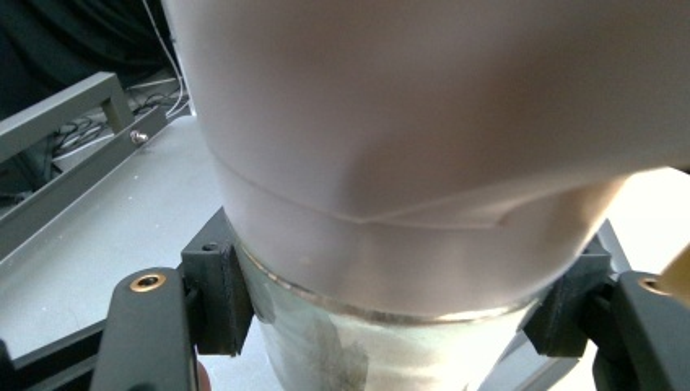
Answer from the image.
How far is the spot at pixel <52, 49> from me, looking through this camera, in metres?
1.545 metres.
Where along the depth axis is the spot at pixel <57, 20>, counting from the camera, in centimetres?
152.2 centimetres.
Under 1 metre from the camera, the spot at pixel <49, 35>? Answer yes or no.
No.
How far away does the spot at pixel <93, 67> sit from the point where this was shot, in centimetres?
166.6 centimetres.
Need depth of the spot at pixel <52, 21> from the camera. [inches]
59.7 inches.
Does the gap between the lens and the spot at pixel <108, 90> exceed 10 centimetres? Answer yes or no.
Yes.
